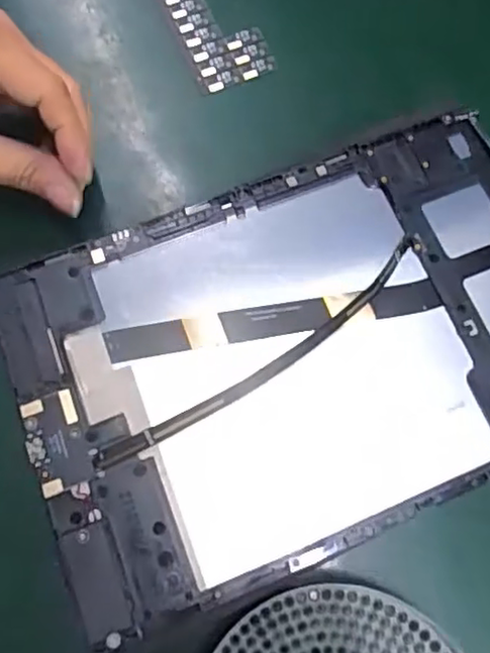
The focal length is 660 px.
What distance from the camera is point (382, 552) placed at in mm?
290

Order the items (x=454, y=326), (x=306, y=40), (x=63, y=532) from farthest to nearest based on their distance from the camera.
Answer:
(x=306, y=40), (x=454, y=326), (x=63, y=532)

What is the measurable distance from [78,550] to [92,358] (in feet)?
0.234

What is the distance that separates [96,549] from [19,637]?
0.053 meters

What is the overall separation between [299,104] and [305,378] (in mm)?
181

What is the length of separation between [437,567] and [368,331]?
96 mm

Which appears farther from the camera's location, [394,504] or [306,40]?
[306,40]

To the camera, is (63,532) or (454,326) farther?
(454,326)

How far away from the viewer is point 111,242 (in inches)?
11.22

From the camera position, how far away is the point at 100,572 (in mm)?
261

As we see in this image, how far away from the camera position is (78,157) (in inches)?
10.59

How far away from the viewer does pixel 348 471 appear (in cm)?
28.3

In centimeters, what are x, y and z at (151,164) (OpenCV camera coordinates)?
(-6.0, -10.3, 40.4)

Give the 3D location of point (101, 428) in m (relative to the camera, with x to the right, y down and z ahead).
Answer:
(-0.058, 0.039, 0.272)

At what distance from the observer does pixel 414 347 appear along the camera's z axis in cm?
29.0

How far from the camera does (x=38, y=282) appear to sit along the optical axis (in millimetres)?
281

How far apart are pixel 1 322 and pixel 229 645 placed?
6.13 inches

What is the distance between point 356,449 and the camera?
0.932ft

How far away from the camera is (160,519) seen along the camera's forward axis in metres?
0.267

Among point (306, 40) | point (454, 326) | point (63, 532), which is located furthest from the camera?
point (306, 40)

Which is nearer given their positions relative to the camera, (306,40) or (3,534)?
(3,534)

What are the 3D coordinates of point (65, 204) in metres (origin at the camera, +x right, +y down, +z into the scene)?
(-0.078, -0.053, 0.278)

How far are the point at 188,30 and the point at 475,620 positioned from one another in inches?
11.88
